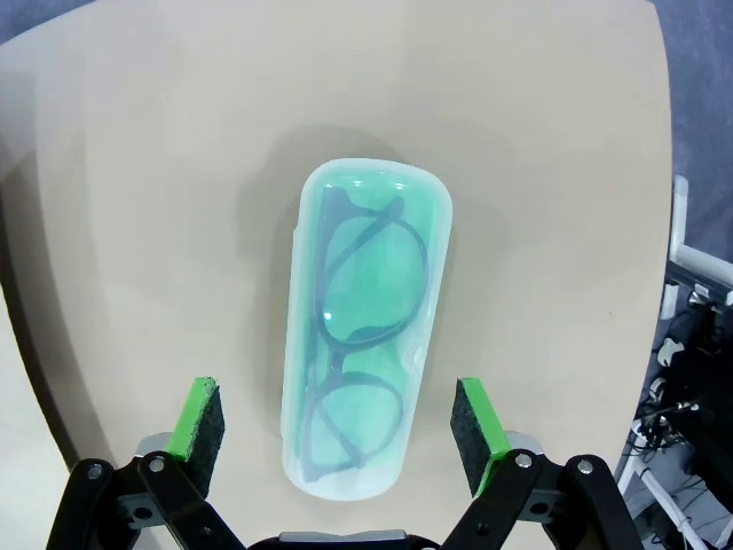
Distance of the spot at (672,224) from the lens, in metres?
1.139 m

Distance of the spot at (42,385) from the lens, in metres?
0.200 m

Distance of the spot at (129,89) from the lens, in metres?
0.159 m

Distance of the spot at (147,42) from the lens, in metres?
0.153 m

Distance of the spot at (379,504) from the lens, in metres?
0.238 m

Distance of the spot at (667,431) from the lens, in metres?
1.300 m

